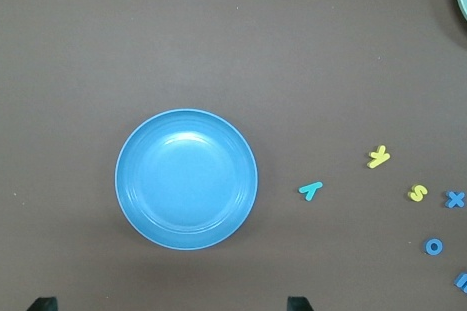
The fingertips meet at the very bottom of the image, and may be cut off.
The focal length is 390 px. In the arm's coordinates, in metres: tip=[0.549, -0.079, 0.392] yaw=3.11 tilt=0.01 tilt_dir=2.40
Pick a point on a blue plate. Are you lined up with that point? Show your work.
Blue plate: at (186, 180)
Going straight down, the gripper lands at: (189, 176)
Gap right in the image ≈ -0.004 m
Gap up in the image ≈ -0.006 m
Image right, in the arm's axes = (cos(yaw), sin(yaw)) = (cos(3.11), sin(3.11)) = (-1.000, 0.032)
Image up, in the arm's axes = (-sin(yaw), cos(yaw)) = (-0.032, -1.000)
Move = gap right × image right + gap up × image up = -0.004 × (-1.000, 0.032) + (-0.006) × (-0.032, -1.000) = (0.004, 0.006) m
Goal = tip + move = (0.549, -0.079) + (0.004, 0.006) = (0.553, -0.073) m
Length of the move = √(0.004² + 0.006²) = 0.007 m
Lined up (within 0.02 m)? 0.007 < 0.02, so yes
